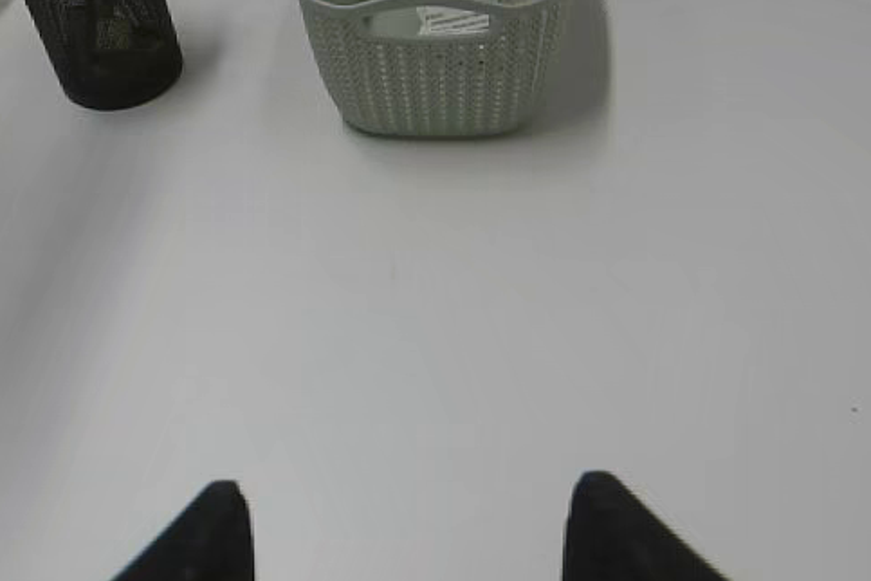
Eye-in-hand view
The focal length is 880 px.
[INFO] remaining gripper advance to the basket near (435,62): 39.2 centimetres
[INFO] the basket offset above or below gripper aim (wrist camera): Up 2.3 centimetres
[INFO] side shift to align with the basket: Right 2.0 centimetres
